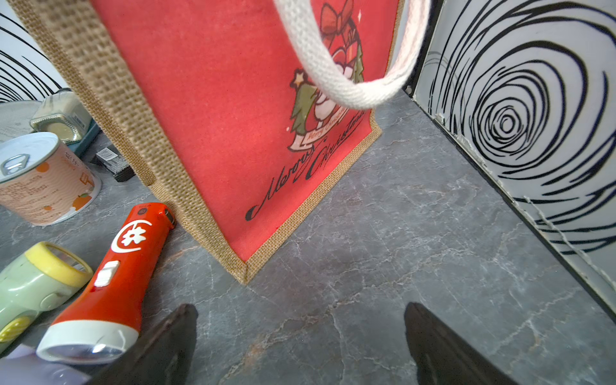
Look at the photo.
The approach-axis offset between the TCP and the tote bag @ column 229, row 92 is 0.048 metres.
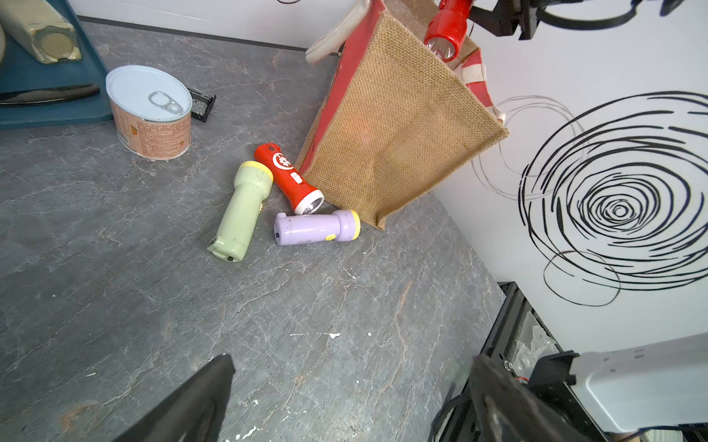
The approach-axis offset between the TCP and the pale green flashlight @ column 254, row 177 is 0.244 metres.
